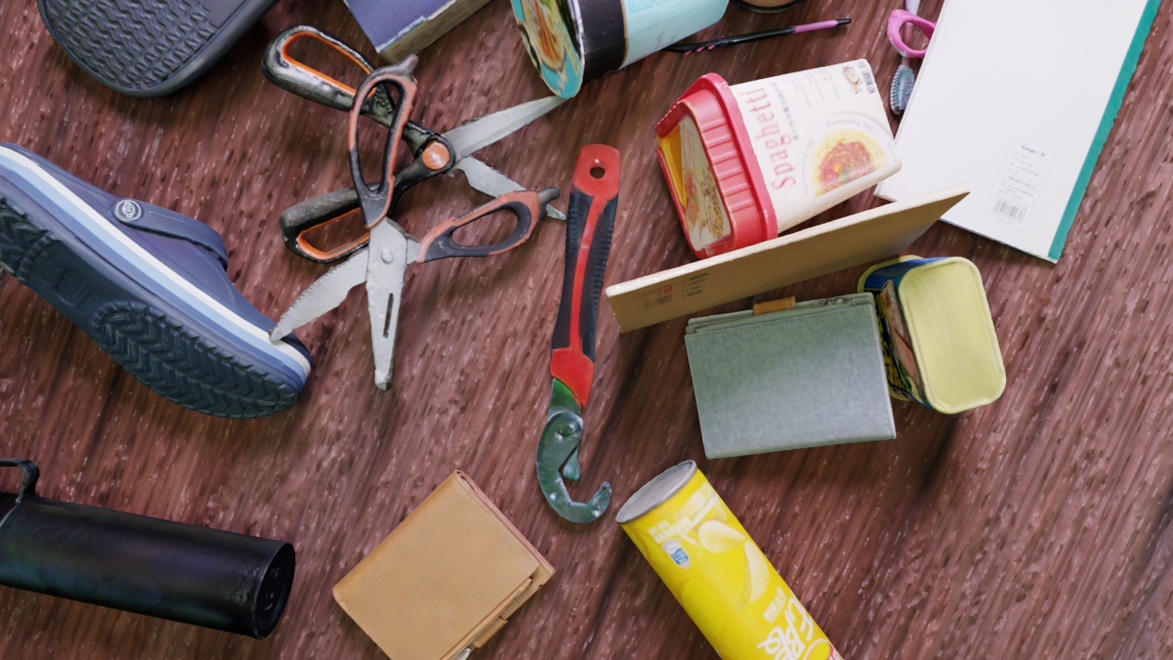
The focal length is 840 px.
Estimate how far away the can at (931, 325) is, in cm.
56.3
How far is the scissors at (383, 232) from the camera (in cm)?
56.6
